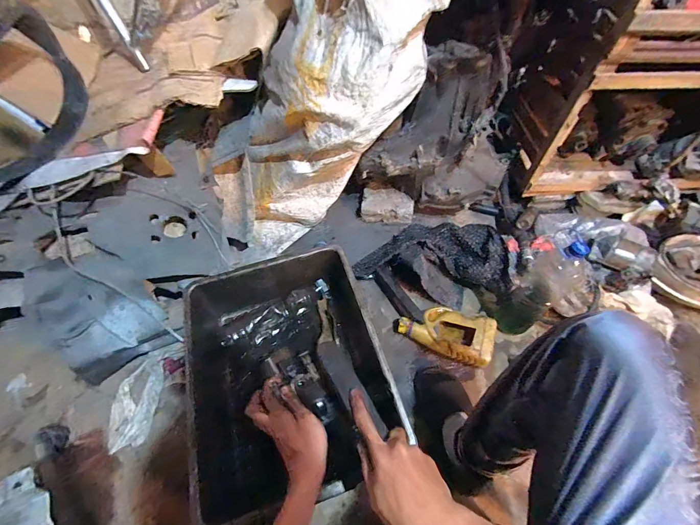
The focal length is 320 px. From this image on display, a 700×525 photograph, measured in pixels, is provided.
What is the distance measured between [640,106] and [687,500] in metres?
0.962

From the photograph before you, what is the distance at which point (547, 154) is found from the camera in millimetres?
869

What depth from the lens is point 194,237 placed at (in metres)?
0.736

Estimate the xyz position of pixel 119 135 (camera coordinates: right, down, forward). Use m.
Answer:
(-0.477, -0.263, 0.665)

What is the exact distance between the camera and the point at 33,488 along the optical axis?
33.1cm

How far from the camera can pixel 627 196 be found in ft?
2.899

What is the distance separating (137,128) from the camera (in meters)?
0.649

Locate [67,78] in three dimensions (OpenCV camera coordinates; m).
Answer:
(-0.643, -0.418, 0.731)

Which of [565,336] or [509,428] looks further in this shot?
[509,428]

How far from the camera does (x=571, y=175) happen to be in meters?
1.031

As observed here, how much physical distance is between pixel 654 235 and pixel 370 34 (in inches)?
39.59

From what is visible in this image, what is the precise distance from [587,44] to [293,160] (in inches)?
27.36

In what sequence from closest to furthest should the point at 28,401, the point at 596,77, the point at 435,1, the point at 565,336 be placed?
the point at 565,336
the point at 435,1
the point at 596,77
the point at 28,401

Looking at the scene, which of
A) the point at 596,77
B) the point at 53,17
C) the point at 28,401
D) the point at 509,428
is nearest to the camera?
the point at 509,428

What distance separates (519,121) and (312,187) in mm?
651

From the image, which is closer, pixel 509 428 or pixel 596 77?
pixel 509 428

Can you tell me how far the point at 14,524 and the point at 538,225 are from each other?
1.130 m

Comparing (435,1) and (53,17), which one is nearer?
(435,1)

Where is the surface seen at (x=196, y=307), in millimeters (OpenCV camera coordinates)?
(-292, 85, 611)

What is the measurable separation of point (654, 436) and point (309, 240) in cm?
82.5

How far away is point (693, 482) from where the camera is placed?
0.310 metres

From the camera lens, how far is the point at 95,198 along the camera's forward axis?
0.702 metres

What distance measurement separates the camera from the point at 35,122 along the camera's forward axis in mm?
714
